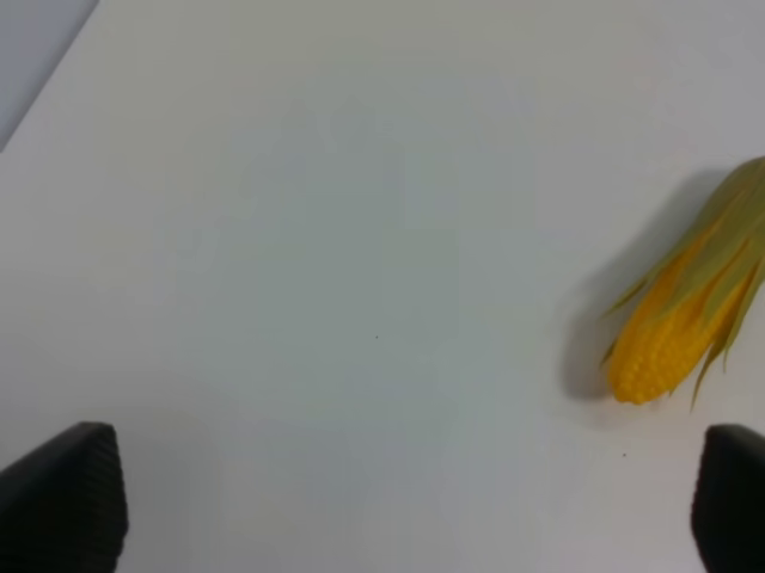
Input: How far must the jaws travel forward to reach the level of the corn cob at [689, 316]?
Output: Around 9.5 in to go.
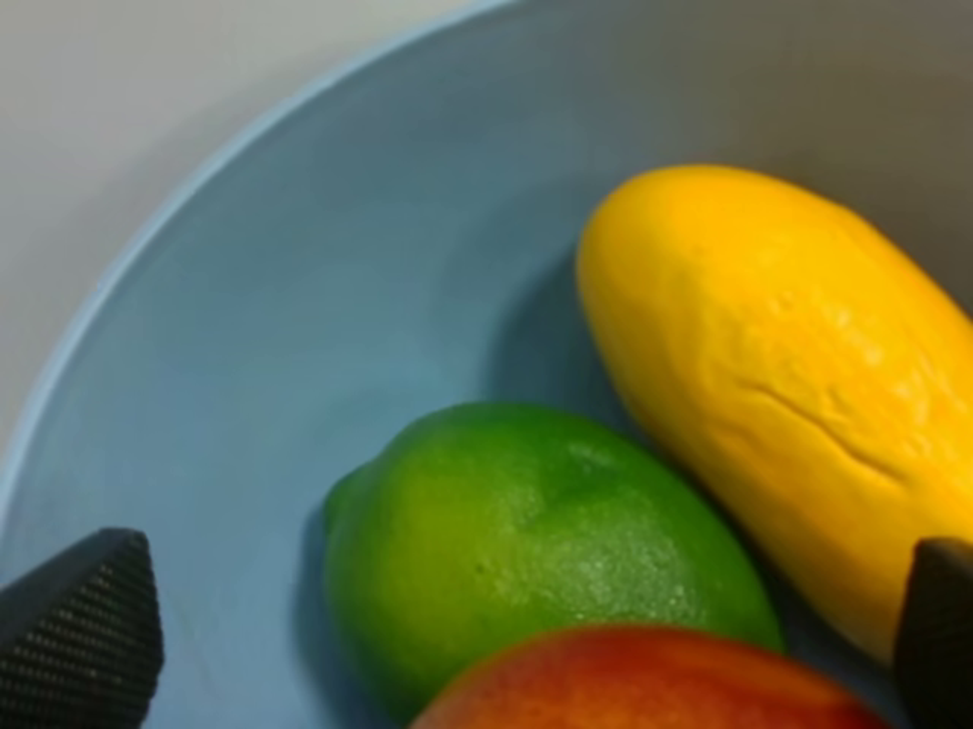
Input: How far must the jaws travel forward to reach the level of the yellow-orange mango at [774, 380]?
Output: Around 1.5 in to go.
